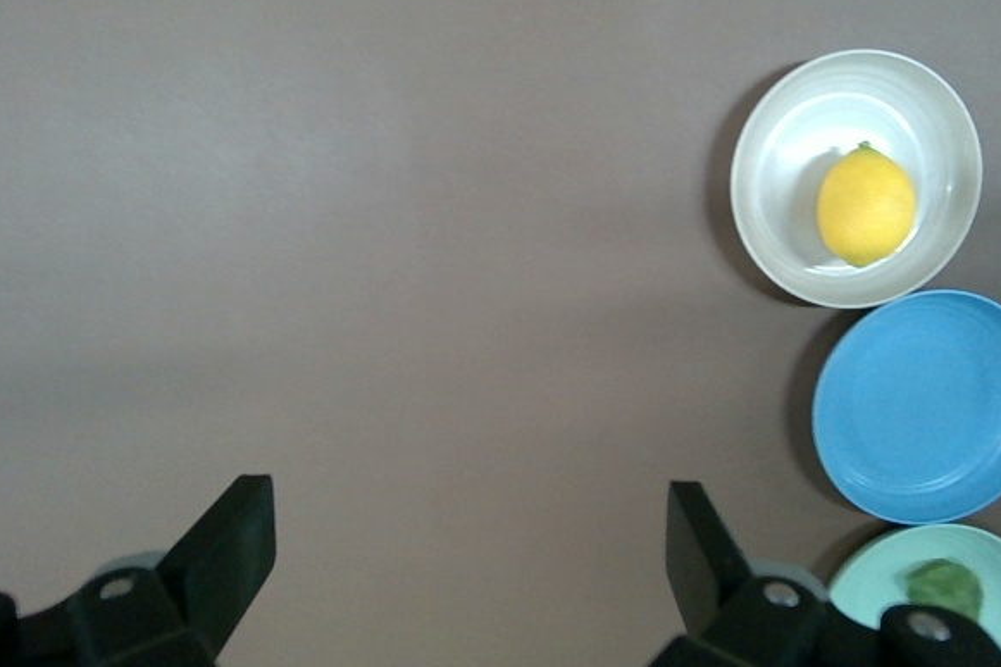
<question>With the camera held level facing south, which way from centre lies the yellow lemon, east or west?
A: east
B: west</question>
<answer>B</answer>
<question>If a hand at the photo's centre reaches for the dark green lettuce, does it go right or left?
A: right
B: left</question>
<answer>A</answer>
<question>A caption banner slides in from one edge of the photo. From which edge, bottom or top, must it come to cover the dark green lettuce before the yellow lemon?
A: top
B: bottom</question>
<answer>B</answer>
